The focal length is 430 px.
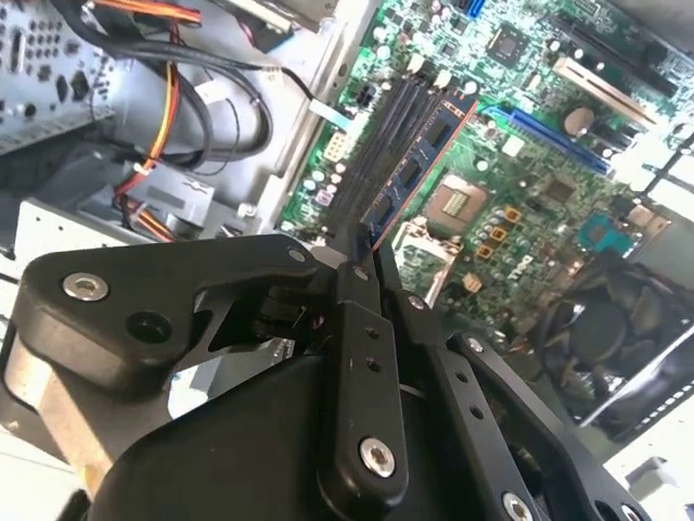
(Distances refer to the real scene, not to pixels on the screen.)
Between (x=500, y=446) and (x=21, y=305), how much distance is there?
0.081m

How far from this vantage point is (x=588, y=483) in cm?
7.9

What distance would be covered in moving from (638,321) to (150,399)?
0.920ft

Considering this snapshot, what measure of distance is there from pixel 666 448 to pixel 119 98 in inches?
16.74

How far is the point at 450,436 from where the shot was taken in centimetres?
7.5

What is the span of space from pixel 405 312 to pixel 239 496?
0.068 m

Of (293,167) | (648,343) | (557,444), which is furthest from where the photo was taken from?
(293,167)

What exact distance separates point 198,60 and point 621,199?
1.064ft

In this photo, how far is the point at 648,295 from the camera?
0.256 metres

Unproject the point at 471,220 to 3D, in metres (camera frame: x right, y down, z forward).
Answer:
(0.101, -0.031, 0.346)

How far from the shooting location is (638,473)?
0.326 m

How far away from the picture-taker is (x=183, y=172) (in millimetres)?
287

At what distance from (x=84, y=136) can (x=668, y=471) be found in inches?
18.80

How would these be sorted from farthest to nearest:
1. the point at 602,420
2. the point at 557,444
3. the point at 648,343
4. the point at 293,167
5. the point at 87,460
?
the point at 293,167
the point at 602,420
the point at 648,343
the point at 557,444
the point at 87,460

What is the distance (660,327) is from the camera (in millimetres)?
239

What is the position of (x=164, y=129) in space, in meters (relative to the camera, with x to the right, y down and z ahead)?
(-0.114, -0.081, 0.267)

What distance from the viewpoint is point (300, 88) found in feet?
1.027

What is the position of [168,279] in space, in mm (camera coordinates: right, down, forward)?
(-33, 4, 80)

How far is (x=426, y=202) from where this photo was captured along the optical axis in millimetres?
337

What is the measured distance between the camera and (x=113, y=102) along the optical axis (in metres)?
0.314

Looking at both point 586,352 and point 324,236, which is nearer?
point 586,352

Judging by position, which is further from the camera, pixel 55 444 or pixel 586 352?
pixel 586 352

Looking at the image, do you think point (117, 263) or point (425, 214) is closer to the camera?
point (117, 263)
